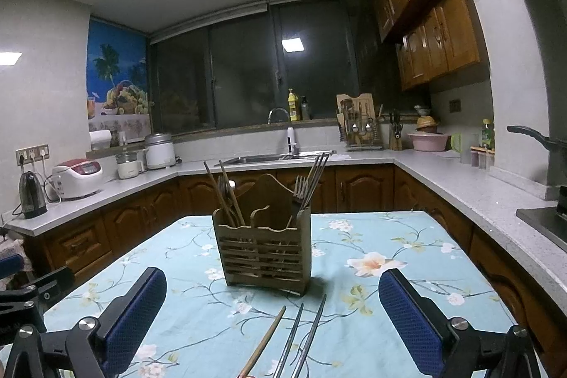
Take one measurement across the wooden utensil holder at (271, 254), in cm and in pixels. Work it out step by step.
Actual size ~ 18.7 cm
Opposite edges: (261, 175), (261, 286)
Size in pixels = 286 - 175 = 111 px
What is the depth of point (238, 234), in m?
0.400
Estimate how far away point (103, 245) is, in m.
1.062
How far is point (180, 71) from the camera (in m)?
2.247
